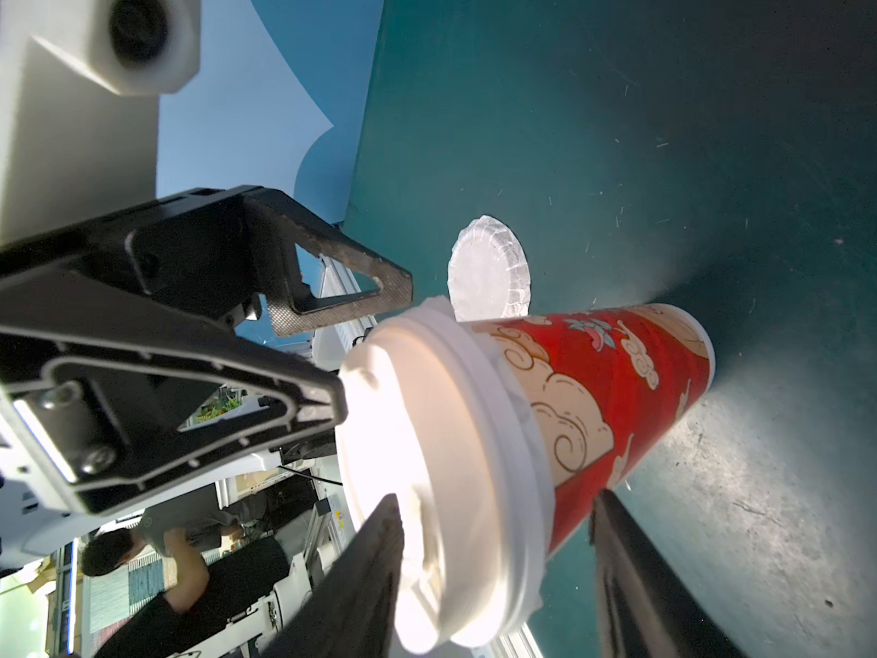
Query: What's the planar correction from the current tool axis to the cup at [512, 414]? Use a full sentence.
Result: The sideways and vertical offset from the gripper's axis to the cup at [512, 414] is 0.5 centimeters to the right and 2.8 centimeters up.
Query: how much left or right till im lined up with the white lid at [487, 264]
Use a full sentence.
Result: Centering the tool tip on the white lid at [487, 264] calls for a sideways translation of 0.4 centimeters to the left.
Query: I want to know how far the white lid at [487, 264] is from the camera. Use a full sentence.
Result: From where the picture was taken, the white lid at [487, 264] is about 32.8 centimeters away.
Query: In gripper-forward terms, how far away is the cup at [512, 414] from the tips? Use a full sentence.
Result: Only counting the approach direction, the cup at [512, 414] is forward of the fingertip plane by 0.5 centimeters.
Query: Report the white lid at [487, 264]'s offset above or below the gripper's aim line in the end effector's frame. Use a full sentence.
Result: The up/down move of the end effector in its own frame that lines it up with the white lid at [487, 264] is 2.4 centimeters down.
